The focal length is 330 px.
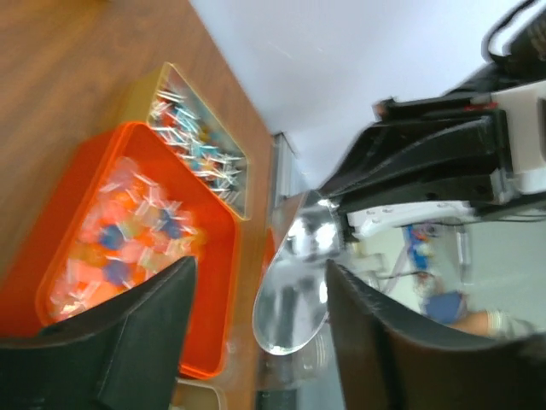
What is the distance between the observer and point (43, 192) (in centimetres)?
25.9

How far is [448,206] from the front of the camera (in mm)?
546

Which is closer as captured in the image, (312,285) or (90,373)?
(90,373)

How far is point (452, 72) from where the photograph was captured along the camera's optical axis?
2.321ft

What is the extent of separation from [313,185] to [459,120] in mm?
795

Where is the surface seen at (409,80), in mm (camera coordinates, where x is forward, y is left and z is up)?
(728, -289, 280)

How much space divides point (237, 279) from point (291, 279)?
33.1 centimetres

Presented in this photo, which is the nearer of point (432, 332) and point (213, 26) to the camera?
point (432, 332)

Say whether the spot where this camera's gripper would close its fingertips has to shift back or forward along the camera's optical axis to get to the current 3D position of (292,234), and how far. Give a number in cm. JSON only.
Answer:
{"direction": "forward", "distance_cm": 3.5}

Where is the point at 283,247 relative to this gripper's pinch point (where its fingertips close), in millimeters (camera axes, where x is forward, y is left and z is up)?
(29, -11, 3)

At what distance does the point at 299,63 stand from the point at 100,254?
1.913ft

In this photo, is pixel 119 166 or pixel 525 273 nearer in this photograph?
pixel 119 166

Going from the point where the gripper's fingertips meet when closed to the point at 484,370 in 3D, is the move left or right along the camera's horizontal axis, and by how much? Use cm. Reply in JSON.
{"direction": "right", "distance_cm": 3.4}

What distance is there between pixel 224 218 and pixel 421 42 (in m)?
0.554

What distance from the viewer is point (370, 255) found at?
3.545ft

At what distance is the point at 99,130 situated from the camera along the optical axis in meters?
0.324

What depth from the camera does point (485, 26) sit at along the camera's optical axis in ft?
2.074

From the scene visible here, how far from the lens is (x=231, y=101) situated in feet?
2.062

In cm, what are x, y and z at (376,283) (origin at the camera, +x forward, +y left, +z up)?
(100.1, -29.6, -22.7)

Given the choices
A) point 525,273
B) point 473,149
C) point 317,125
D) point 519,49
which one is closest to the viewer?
point 473,149

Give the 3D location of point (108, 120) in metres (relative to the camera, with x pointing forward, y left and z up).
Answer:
(0.338, 0.174, 0.089)

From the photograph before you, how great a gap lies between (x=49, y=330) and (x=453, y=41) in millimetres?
794

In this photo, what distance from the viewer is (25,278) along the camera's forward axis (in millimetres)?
211

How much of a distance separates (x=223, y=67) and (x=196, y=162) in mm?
282

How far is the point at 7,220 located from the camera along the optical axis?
0.231 metres

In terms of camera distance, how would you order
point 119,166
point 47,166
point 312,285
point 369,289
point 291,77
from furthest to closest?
1. point 291,77
2. point 119,166
3. point 47,166
4. point 312,285
5. point 369,289

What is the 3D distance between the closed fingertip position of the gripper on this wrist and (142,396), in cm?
7.3
